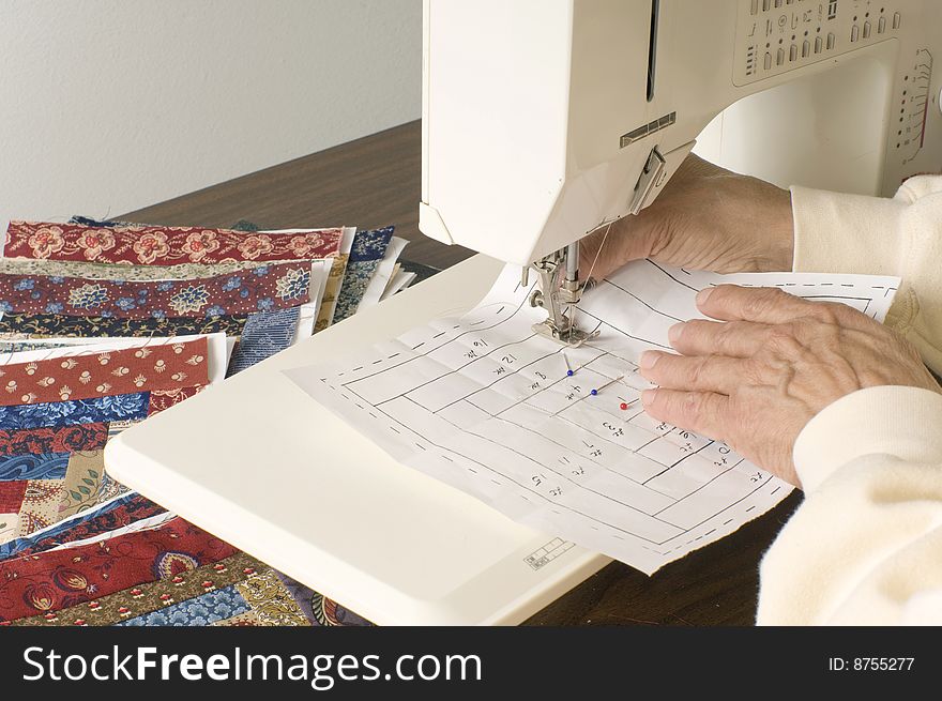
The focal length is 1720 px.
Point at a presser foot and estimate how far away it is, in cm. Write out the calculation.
Location: (563, 334)
Edge pixels: (531, 328), (594, 337)
Apparent size = √((594 − 531)² + (337 − 328)²) = 64 px
True size ≈ 2.9 cm
Distance = focal length × true size / apparent size = 1720 × 2.9 / 64 = 77.9 cm
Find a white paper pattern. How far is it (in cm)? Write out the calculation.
Location: (552, 415)
Edge pixels: (287, 372), (882, 317)
Apparent size = √((882 − 287)² + (372 − 317)²) = 598 px
True size ≈ 24.5 cm
Distance = focal length × true size / apparent size = 1720 × 24.5 / 598 = 70.5 cm
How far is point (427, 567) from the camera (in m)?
0.638
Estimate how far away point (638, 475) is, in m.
0.678
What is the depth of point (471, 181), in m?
0.694
